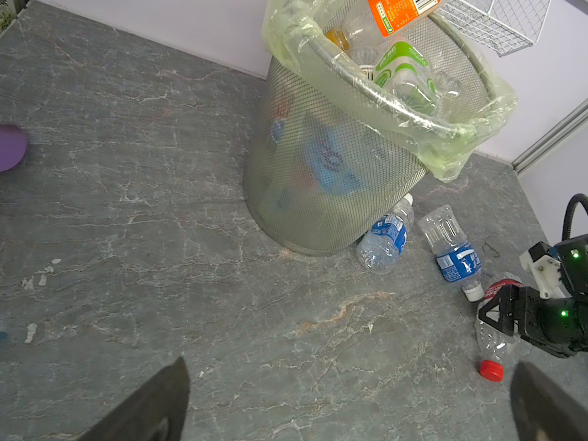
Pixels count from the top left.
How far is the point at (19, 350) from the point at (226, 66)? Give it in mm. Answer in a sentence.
Measured in 3D, the distance from the point at (19, 350) to the point at (226, 66) is 514 mm.

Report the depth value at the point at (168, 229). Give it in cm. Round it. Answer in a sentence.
The distance from the camera to the point at (168, 229) is 45 cm.

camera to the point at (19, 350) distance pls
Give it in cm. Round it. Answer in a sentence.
The point at (19, 350) is at a depth of 35 cm.

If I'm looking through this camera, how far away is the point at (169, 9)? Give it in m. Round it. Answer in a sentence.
The point at (169, 9) sits 0.59 m from the camera.

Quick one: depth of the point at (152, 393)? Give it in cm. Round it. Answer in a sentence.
Looking through the camera, the point at (152, 393) is about 9 cm away.

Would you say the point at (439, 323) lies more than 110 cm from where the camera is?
No.

